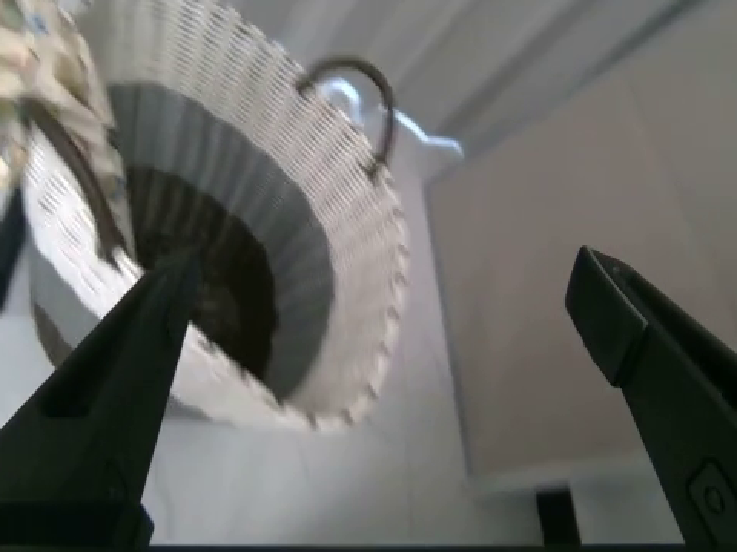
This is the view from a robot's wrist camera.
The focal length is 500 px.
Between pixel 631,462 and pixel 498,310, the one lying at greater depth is pixel 498,310.
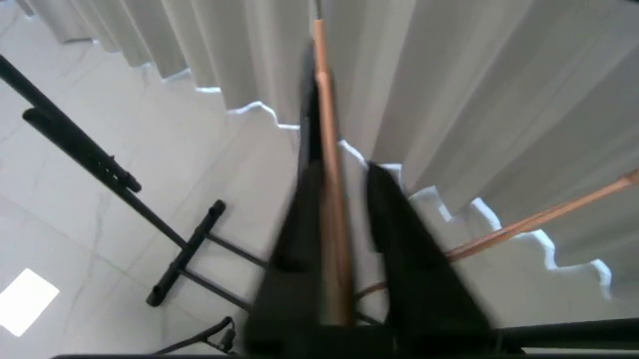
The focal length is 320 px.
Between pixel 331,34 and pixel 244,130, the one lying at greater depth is pixel 244,130.
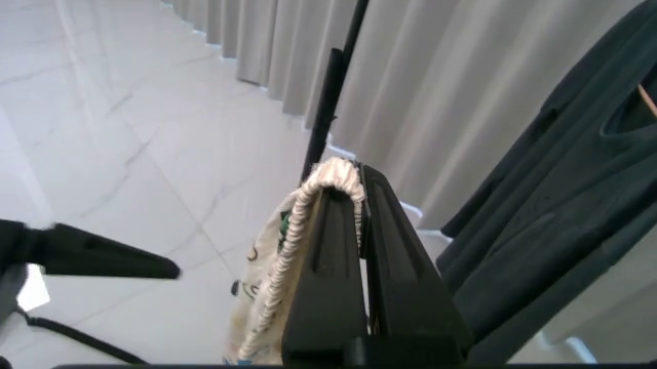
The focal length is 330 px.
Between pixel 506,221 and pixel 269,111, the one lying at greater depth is pixel 269,111.
